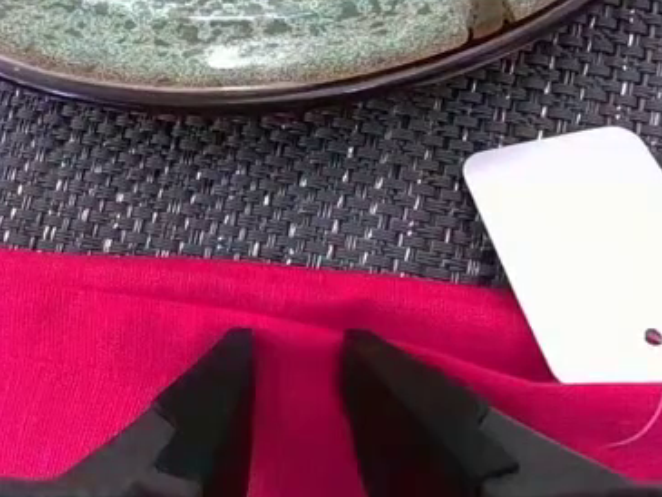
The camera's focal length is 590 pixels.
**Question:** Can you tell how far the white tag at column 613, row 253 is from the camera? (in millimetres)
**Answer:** 114 millimetres

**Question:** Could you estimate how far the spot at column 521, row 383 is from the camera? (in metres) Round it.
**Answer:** 0.11 metres

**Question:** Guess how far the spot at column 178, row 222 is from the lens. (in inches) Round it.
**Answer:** 4 inches

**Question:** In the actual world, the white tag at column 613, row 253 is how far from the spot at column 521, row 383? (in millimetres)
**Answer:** 30 millimetres

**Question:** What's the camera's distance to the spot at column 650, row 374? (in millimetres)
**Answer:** 108 millimetres

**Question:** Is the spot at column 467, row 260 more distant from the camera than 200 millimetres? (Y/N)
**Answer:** N

